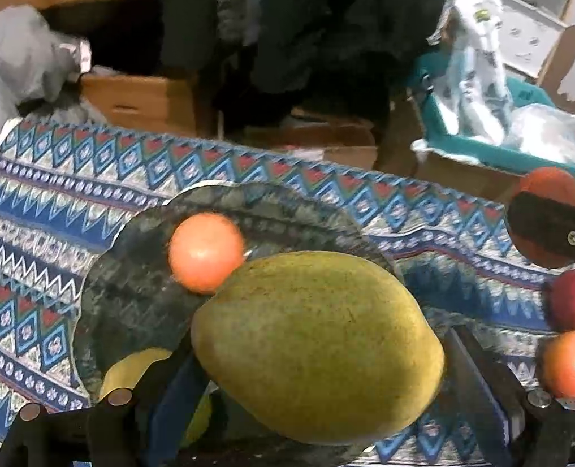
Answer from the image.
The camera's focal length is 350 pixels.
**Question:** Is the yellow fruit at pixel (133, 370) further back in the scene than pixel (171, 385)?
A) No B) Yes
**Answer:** B)

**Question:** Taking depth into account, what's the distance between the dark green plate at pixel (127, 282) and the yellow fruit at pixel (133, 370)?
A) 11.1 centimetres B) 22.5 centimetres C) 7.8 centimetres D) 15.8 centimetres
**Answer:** A)

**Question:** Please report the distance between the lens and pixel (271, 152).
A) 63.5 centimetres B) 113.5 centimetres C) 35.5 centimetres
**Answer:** C)

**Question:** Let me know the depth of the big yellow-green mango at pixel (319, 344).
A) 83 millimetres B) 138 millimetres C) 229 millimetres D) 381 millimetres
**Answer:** A)

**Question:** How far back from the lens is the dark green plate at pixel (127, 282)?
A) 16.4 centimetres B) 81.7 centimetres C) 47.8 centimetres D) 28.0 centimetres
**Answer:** D)

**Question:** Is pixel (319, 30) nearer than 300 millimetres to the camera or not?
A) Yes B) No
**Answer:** B)

